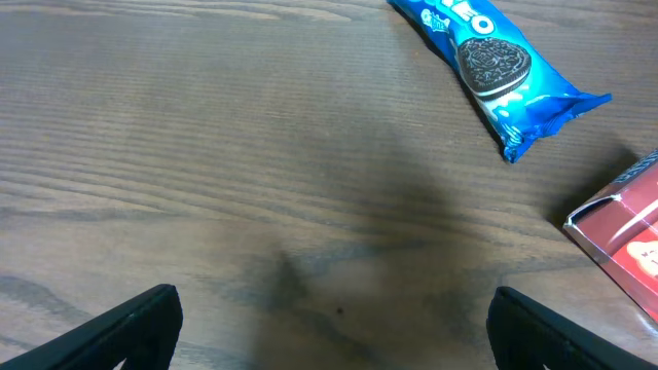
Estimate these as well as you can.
The remaining forward travel before the fingers are even with the blue Oreo packet is 11.3 centimeters.
The arm's lateral step to align the jaws with the blue Oreo packet is 10.9 centimeters to the right.
In the camera picture, the jaws need to travel toward the blue Oreo packet by going up.
